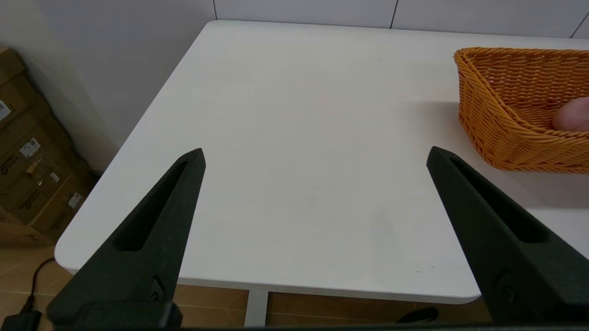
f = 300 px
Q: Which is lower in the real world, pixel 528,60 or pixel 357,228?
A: pixel 357,228
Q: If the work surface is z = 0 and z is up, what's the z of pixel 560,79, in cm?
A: 5.3 cm
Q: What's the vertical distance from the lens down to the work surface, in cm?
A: 26.9 cm
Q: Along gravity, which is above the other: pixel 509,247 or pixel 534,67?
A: pixel 509,247
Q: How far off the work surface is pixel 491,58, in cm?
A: 7.7 cm
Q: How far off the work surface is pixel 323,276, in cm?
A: 0.0 cm
